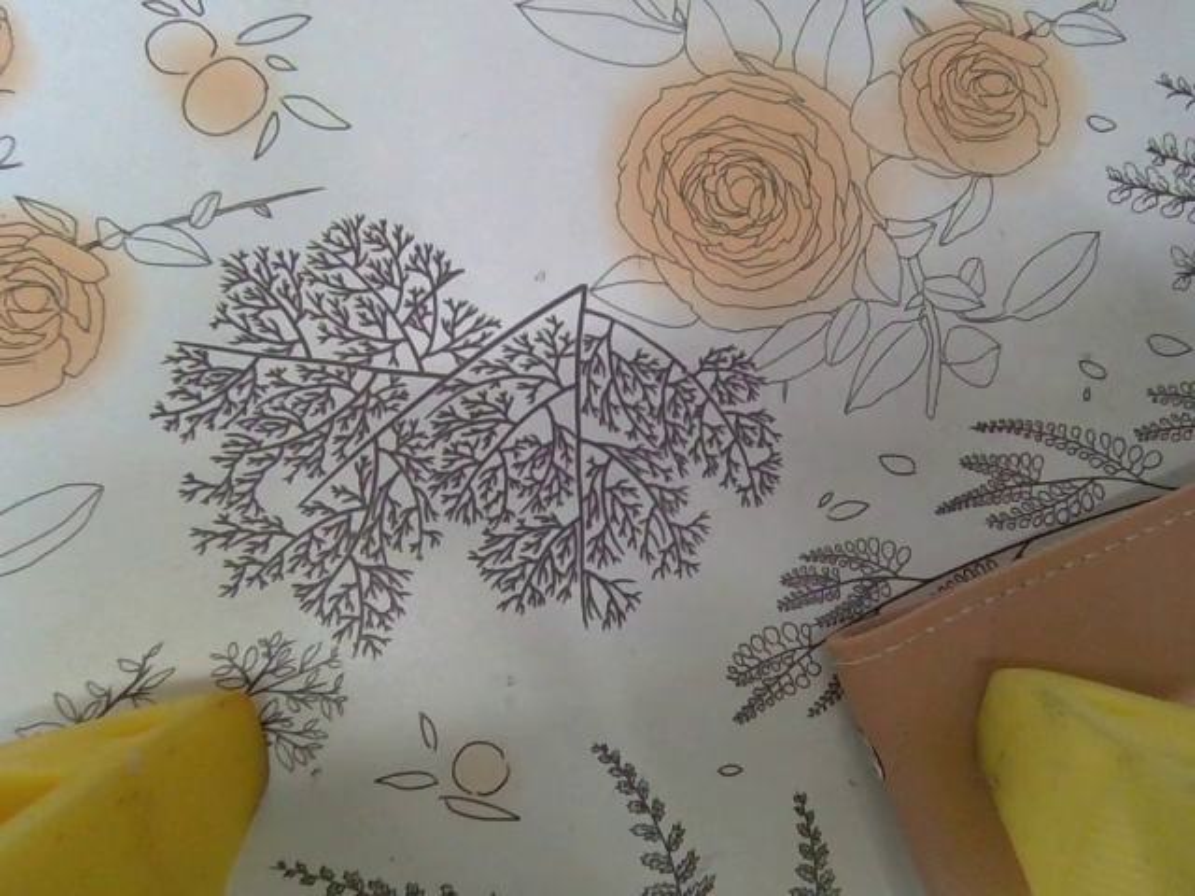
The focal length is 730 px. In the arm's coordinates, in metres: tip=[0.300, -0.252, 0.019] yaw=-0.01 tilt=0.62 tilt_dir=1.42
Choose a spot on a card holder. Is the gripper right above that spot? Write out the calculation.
Card holder: pixel (1096, 607)
Spot straight below the gripper: (614, 708)
Gap right in the picture ≈ 0.064 m
Gap up in the picture ≈ 0.013 m
Picture right, in the arm's axes = (cos(yaw), sin(yaw)) = (cos(-0.01), sin(-0.01)) = (1.000, -0.010)
Picture up, in the arm's axes = (-sin(yaw), cos(yaw)) = (0.010, 1.000)
Move = gap right · picture right + gap up · picture up = 0.064 · (1.000, -0.010) + 0.013 · (0.010, 1.000) = (0.064, 0.012) m
Goal = tip + move = (0.300, -0.252) + (0.064, 0.012) = (0.364, -0.240) m
Length of the move = √(0.064² + 0.012²) = 0.065 m
Lined up (within 0.02 m)? 0.065 ≥ 0.02, so no
